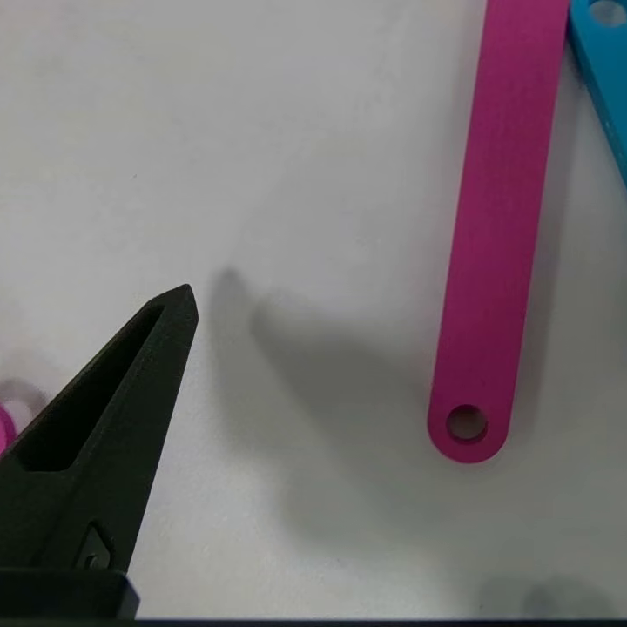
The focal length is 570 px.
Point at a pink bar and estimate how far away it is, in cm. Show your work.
Pixel: (481, 229)
Endpoints: (456, 222), (535, 234)
Apparent span = √((535 − 456)² + (234 − 222)²) = 80 px
Physical span ≈ 1.7 cm
Distance from the camera = focal length × physical span / apparent span = 570 × 1.7 / 80 = 12.1 cm
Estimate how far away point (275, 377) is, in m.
0.14
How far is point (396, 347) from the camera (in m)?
0.13
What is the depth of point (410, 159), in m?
0.13
